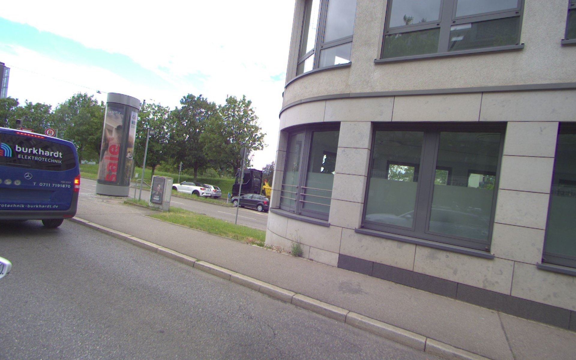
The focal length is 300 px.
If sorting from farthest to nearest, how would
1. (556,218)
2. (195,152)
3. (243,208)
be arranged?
(195,152), (243,208), (556,218)

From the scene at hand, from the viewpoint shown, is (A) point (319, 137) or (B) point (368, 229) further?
(A) point (319, 137)

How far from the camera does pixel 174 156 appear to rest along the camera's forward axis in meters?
42.1

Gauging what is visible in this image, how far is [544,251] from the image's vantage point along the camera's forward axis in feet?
13.8

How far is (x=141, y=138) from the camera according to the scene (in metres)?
41.2

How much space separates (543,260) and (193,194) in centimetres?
2570

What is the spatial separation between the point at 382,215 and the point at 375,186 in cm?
54

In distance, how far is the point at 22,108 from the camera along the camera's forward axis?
50683mm

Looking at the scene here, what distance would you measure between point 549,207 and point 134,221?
28.6 feet

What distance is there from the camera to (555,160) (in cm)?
421

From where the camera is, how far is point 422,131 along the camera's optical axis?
5.29m

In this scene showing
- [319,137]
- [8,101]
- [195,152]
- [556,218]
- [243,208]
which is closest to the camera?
[556,218]

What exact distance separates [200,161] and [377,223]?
4161cm

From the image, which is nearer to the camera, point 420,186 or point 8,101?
point 420,186

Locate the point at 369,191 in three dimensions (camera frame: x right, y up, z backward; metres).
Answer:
(1.56, -0.06, -5.77)

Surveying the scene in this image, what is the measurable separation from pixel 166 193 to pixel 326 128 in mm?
6810

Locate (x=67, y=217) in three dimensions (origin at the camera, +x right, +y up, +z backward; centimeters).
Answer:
(-441, -56, -590)

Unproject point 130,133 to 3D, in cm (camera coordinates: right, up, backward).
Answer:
(-788, 262, -1469)

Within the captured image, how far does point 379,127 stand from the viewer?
18.7 ft

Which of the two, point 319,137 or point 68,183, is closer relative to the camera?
point 68,183

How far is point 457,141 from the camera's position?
702cm

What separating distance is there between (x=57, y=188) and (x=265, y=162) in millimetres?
36188

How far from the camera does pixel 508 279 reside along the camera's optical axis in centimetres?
440
